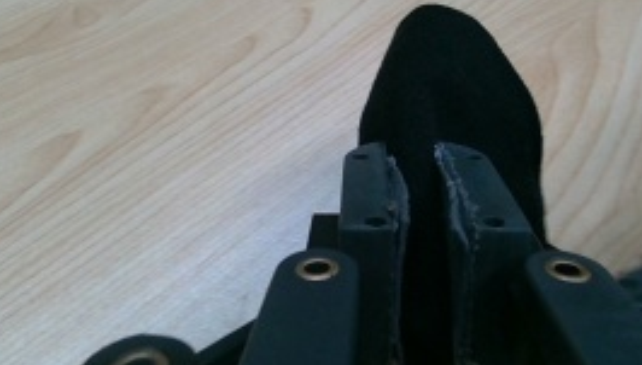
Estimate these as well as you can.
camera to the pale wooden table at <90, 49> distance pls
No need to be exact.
22 centimetres.
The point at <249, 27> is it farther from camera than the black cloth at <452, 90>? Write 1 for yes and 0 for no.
1
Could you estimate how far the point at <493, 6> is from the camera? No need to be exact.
26 centimetres.
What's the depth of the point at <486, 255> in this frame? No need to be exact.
8 centimetres.
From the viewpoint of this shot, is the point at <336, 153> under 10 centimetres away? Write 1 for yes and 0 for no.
0
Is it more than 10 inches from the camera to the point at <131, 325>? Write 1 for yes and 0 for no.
0
